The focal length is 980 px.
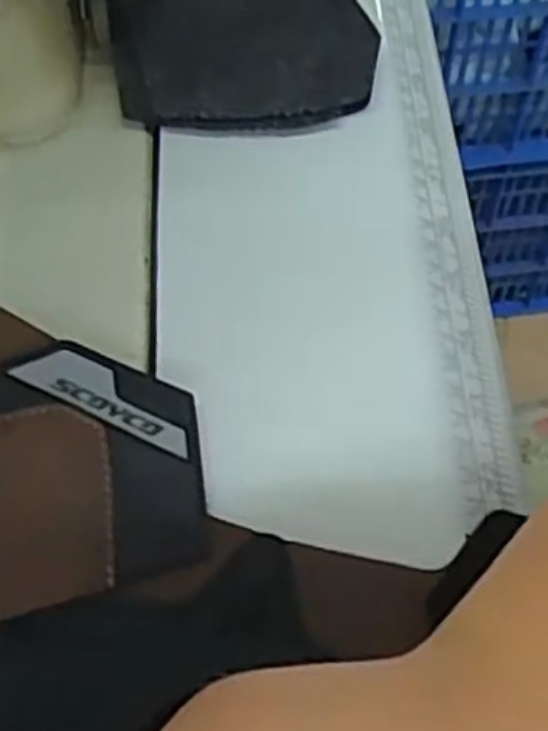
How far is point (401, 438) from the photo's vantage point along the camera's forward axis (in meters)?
0.318

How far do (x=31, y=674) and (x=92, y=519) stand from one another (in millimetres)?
43

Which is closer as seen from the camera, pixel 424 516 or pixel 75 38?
pixel 424 516

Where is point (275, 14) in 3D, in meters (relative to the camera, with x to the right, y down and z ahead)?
(0.001, -0.141, 0.385)

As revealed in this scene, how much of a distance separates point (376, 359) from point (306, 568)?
0.076 meters

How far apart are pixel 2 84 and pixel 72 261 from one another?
0.073 m

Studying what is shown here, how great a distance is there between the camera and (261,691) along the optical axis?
0.698 feet

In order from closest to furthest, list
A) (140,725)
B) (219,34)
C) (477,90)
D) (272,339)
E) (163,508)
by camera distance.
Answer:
(140,725) → (163,508) → (272,339) → (219,34) → (477,90)

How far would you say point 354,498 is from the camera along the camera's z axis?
1.005 feet

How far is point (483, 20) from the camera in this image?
76.8cm

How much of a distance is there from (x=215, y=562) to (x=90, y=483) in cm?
4.3

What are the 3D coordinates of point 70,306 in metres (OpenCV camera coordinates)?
(-0.069, -0.021, 0.338)

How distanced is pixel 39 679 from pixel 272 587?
0.067m

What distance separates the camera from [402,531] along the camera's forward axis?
0.990ft

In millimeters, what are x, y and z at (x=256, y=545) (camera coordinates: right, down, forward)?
(-5, 52, 295)

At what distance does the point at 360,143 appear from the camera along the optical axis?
0.375 metres

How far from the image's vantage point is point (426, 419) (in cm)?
32.2

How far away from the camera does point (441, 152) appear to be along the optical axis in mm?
394

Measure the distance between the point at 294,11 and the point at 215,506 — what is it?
0.204 metres

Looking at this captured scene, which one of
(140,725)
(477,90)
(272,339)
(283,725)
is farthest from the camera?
(477,90)

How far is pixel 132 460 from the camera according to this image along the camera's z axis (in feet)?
0.977

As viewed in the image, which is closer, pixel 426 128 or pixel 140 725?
pixel 140 725

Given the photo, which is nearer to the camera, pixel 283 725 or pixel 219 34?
pixel 283 725
